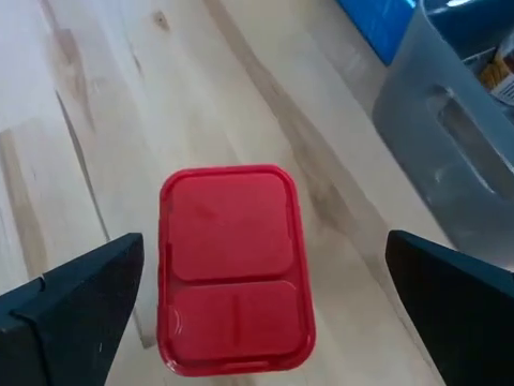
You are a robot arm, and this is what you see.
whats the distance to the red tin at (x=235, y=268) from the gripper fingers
1.4 cm.
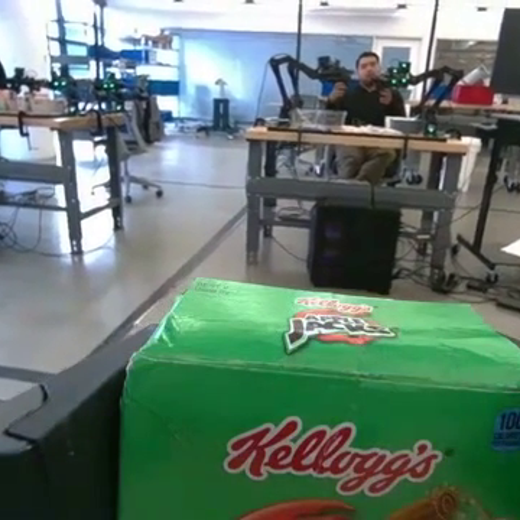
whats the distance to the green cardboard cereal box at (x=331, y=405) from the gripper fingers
3.4 cm.
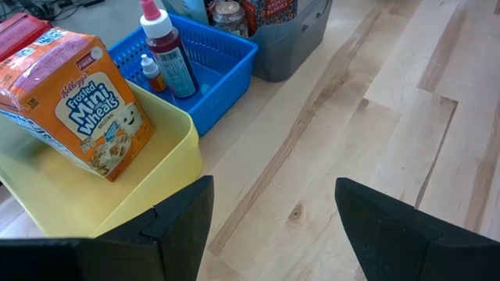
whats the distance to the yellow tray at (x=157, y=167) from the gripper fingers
10.7 cm.
